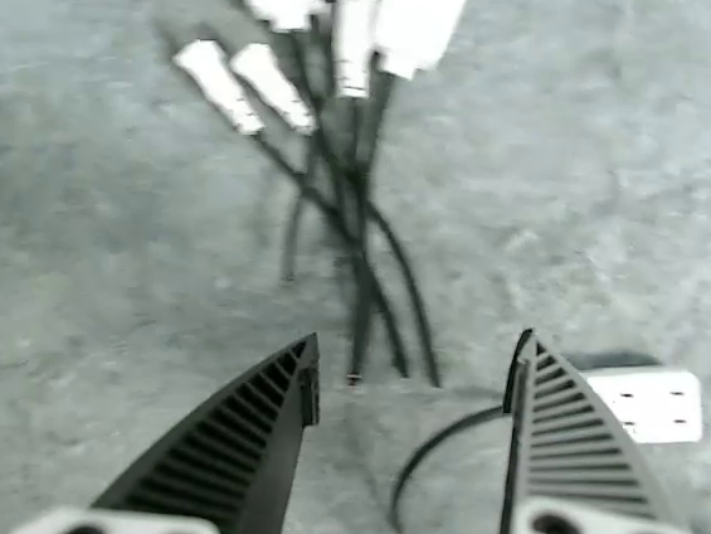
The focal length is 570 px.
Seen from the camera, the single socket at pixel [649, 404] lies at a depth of 25 centimeters.
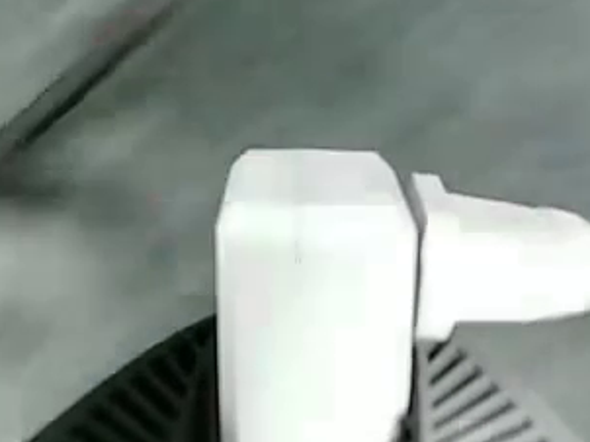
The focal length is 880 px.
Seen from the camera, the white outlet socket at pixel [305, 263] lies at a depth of 10 centimeters.
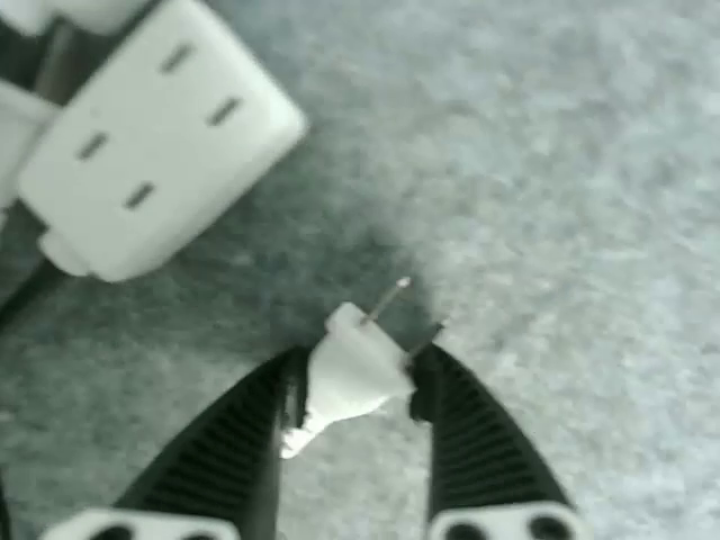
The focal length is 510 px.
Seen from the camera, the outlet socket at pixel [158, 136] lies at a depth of 9 centimeters.
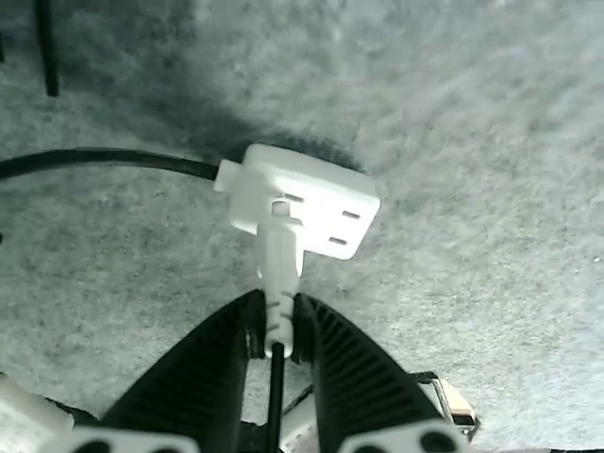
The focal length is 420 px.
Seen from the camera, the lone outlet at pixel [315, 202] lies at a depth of 15 centimeters.
